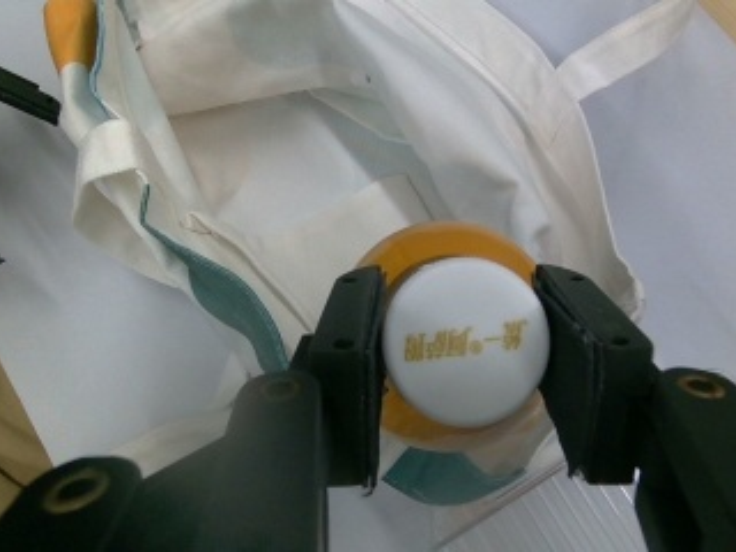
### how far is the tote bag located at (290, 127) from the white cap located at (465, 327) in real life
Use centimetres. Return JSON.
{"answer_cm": 26.5}

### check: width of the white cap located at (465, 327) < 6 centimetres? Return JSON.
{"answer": true}

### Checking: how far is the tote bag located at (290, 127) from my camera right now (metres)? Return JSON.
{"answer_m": 0.316}

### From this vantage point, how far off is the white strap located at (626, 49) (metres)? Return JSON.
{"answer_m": 0.233}

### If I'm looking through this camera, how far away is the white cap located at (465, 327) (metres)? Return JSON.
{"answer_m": 0.088}

